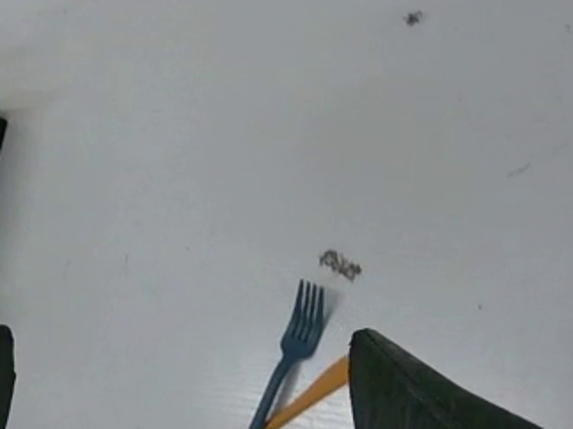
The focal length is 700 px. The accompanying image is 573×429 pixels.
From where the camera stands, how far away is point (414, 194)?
427mm

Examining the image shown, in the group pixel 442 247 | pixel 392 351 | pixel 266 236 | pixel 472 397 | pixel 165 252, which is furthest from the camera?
pixel 165 252

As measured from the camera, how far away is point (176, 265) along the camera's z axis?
49.6 centimetres

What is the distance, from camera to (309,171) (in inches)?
18.43

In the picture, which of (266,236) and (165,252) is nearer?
(266,236)

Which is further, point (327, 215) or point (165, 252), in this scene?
point (165, 252)

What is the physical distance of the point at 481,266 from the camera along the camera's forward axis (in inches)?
15.52

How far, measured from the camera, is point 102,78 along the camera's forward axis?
60.3 centimetres

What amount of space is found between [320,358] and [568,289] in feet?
0.463

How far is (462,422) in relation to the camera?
9.4 centimetres

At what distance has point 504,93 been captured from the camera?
0.422 meters

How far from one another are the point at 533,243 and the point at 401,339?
87mm

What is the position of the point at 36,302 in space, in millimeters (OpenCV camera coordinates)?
(-207, 73, 554)

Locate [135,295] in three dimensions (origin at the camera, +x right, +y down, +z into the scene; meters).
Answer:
(-0.112, 0.060, 0.506)

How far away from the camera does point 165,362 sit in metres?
0.472

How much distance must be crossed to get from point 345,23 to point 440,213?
0.523ft

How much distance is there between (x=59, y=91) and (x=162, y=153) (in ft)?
0.514

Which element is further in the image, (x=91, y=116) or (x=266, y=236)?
(x=91, y=116)

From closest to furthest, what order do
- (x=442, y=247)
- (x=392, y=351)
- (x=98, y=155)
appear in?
(x=392, y=351) → (x=442, y=247) → (x=98, y=155)

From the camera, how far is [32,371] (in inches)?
20.91

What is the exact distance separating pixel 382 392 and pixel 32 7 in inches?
26.60

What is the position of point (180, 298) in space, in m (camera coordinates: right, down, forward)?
(-0.076, 0.060, 0.485)

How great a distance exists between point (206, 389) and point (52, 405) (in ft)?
0.468
